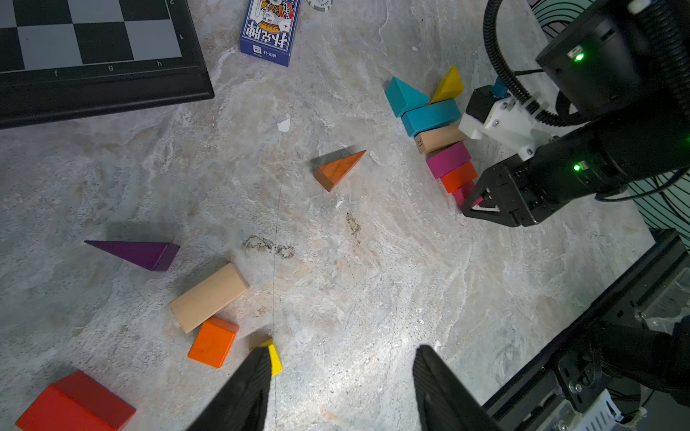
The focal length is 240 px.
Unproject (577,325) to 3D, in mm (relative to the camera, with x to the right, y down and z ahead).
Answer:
(348, 145, 354)

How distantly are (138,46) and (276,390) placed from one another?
13.26 inches

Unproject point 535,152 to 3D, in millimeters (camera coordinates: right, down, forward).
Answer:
(200, -65, 247)

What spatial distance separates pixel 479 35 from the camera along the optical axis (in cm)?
41.4

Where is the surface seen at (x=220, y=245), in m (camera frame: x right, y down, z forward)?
(-0.124, 0.025, 0.251)

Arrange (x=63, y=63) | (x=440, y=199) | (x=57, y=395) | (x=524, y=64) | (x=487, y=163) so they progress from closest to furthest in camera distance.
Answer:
1. (x=57, y=395)
2. (x=63, y=63)
3. (x=440, y=199)
4. (x=487, y=163)
5. (x=524, y=64)

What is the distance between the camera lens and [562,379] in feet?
1.044

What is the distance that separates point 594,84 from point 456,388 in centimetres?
22.7

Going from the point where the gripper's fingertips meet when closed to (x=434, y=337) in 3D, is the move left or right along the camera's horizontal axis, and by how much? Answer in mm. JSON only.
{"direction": "right", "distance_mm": 114}

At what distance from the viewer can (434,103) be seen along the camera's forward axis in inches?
13.72

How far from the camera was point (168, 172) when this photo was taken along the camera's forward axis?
0.824 ft

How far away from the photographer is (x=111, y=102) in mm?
241

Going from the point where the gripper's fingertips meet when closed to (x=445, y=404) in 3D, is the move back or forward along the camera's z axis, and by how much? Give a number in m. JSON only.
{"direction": "back", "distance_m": 0.029}

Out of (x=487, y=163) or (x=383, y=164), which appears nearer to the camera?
(x=383, y=164)

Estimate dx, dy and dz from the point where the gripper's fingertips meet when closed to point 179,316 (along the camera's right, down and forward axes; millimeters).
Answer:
(-137, 27, 111)

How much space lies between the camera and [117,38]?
225 mm

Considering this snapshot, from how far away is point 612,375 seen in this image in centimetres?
33.3

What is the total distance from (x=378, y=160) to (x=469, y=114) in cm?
11.7

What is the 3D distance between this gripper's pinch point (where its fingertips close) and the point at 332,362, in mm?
188

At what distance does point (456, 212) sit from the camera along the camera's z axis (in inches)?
13.19

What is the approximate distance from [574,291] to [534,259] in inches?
3.27

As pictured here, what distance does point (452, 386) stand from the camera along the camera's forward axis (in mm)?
71

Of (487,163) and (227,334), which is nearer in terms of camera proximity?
(227,334)

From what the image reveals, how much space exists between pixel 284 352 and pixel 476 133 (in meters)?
0.321

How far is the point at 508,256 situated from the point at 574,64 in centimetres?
24.0

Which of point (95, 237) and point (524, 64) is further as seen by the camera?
point (524, 64)

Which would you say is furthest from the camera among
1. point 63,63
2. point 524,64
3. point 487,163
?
point 524,64
